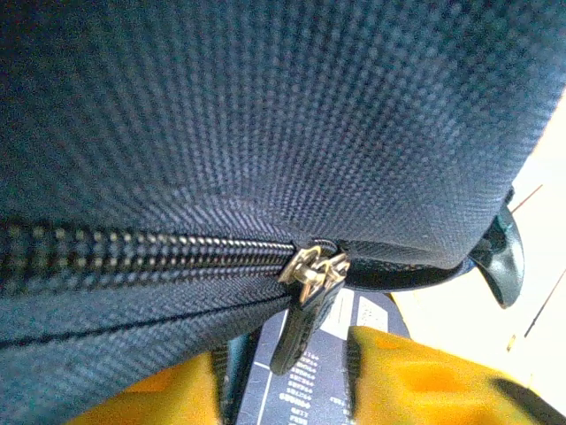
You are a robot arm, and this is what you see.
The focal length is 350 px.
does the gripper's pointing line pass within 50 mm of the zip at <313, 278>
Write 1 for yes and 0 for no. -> 1
